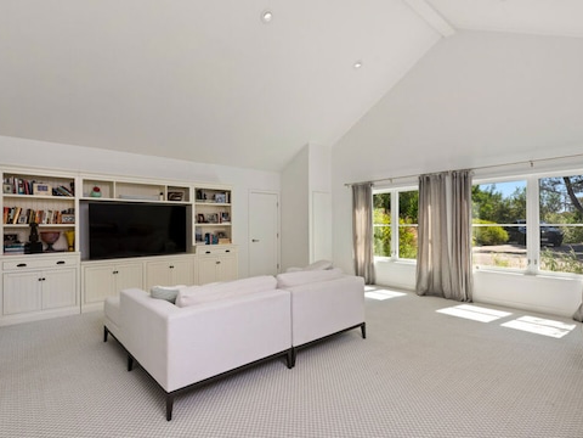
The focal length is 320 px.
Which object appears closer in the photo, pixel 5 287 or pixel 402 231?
pixel 5 287

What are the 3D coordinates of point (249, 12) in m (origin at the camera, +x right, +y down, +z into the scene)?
(-0.49, -2.33, 3.57)

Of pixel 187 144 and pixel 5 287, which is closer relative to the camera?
pixel 5 287

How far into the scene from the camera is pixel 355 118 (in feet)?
20.9

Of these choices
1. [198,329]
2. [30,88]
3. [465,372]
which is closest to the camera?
[198,329]

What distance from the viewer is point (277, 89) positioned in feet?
15.7

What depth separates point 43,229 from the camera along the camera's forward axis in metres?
4.10

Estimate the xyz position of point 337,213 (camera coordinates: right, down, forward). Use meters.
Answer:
(0.94, -0.12, 6.94)

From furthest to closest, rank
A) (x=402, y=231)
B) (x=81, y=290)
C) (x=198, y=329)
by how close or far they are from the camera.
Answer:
(x=402, y=231) → (x=81, y=290) → (x=198, y=329)

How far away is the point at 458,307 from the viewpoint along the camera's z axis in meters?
4.86

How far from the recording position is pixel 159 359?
6.80 feet

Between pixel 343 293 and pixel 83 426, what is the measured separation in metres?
2.36

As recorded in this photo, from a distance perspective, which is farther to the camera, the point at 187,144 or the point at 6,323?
the point at 187,144

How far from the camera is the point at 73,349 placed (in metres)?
2.94

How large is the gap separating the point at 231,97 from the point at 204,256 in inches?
103

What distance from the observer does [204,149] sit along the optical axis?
5518 millimetres

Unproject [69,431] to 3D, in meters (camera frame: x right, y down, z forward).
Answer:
(-1.34, 1.28, 1.81)

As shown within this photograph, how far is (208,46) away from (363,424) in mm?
4023

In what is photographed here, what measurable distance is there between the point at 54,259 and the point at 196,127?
272cm

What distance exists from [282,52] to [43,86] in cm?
293

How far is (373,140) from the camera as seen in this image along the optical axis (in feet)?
20.6

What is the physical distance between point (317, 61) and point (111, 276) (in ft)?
14.0

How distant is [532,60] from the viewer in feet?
14.4
